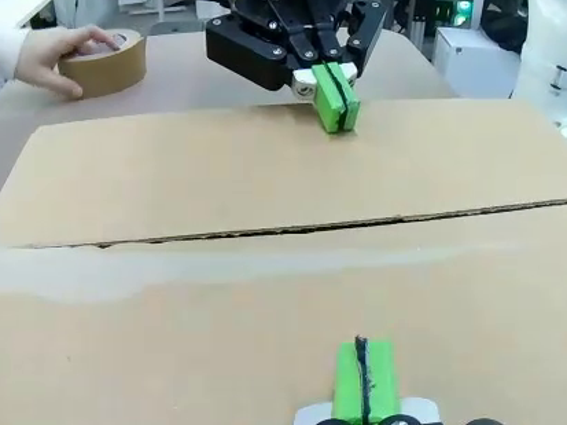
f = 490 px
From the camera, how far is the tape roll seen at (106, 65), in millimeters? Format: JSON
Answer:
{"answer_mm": 553}
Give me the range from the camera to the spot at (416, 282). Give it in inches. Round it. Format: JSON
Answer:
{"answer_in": 7}
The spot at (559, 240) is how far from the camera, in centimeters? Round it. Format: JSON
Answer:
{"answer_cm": 20}
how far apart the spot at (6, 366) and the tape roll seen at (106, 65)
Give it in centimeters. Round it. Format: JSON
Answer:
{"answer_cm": 47}
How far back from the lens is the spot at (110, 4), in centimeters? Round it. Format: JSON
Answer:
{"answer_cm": 335}
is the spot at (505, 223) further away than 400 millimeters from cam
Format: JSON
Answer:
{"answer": false}
